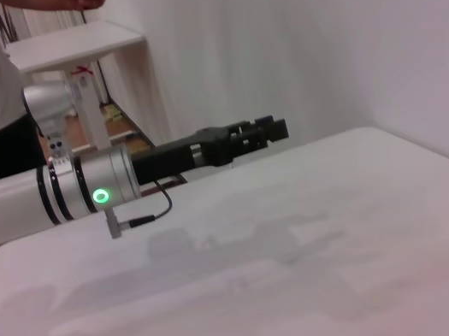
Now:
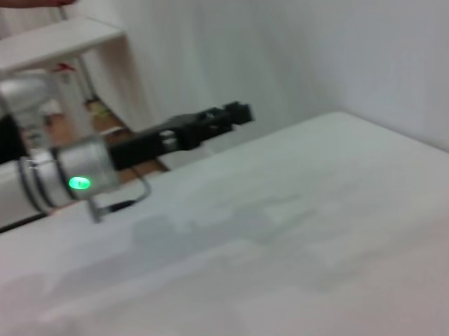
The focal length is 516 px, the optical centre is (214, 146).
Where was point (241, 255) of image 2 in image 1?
[265, 277]
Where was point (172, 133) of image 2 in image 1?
[198, 147]
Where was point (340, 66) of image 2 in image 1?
[370, 81]
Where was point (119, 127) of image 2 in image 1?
[132, 131]
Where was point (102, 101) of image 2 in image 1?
[116, 104]
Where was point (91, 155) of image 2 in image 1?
[114, 167]
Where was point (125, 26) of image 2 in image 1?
[145, 31]
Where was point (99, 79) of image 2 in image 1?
[116, 83]
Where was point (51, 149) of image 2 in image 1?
[73, 159]
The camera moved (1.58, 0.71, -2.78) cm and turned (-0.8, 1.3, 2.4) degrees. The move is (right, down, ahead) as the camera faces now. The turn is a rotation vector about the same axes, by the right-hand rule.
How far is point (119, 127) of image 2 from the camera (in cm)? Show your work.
Match in image 1: (132, 131)
Lens distortion: small
Without the rotation = (132, 131) rotated by (0.8, -1.3, -2.4) degrees = (119, 127)
Disparity in x = 119 - 119 = 0 px, too small to triangulate
Depth by eye ~ 310.5 cm
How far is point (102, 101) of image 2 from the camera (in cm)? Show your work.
Match in image 1: (116, 104)
Lens distortion: small
Without the rotation = (116, 104) rotated by (0.8, -1.3, -2.4) degrees = (102, 101)
Disparity in x = 102 - 102 = 0 px, too small to triangulate
Depth by eye ~ 355.9 cm
